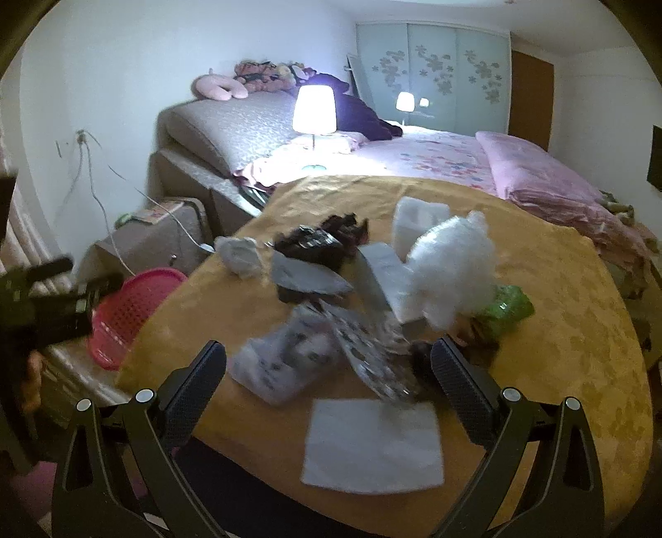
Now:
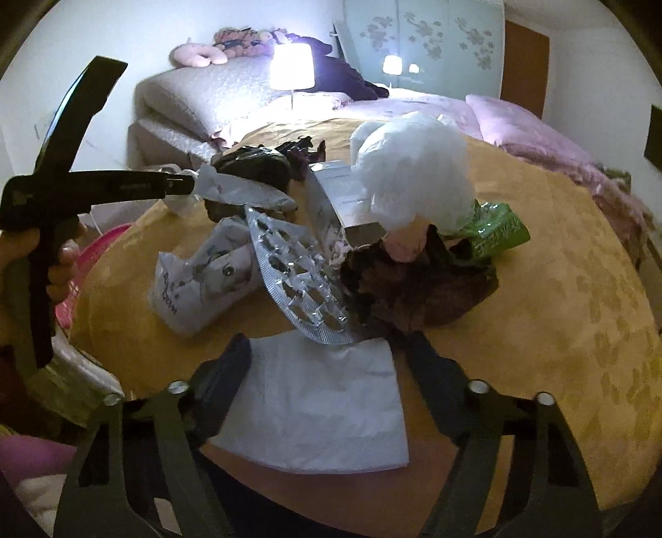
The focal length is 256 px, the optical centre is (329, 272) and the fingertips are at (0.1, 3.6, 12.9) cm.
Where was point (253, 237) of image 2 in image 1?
[334, 331]
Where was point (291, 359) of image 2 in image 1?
[369, 420]
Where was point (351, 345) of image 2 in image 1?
[409, 407]
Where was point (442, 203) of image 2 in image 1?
[475, 302]
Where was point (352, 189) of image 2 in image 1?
[400, 281]
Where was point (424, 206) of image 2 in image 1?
[463, 307]
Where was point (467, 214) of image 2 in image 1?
[491, 305]
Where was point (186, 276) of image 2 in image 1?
[278, 360]
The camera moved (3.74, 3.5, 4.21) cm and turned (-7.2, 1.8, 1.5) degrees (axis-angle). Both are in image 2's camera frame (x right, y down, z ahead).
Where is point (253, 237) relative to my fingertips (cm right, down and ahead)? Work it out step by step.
In image 1: (334, 331)
Lens distortion: small
Without the rotation = (334, 331) rotated by (7.2, -1.8, -1.5) degrees = (327, 298)
Parallax in x = 327 - 253 = 74 px
Pixels from centre = 327 - 329 = -2 px
Depth = (focal length · move right - pixels from centre · move ahead) / parallax = (256 · 3.74 - (-2) · 4.21) / 74 = (957.44 - (-8.42)) / 74 = 965.86 / 74 = 13.1 cm
Right of the camera = (x - centre x) · depth / focal length = (253 - 329) · 13.1 / 256 = -3.9 cm
Down from the camera = (y - centre y) · depth / focal length = (237 - 272) · 13.1 / 256 = -1.8 cm
Offset = (right, down, depth) - fingertips = (-3.9, -1.8, 13.1) - (0.1, 3.6, 12.9) = (-4.0, -5.4, 0.2) cm
Between the fingers? no
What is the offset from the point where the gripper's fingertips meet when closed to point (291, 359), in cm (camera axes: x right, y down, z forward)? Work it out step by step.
In image 1: (369, 420)
Lens distortion: too large to triangulate
Depth ≈ 10.9 cm
Right of the camera ≈ -1.7 cm
Down from the camera ≈ 3.9 cm
Offset = (right, down, depth) - fingertips = (-1.7, 3.9, 10.9) - (0.1, 3.6, 12.9) = (-1.8, 0.3, -2.0) cm
Between the fingers? yes
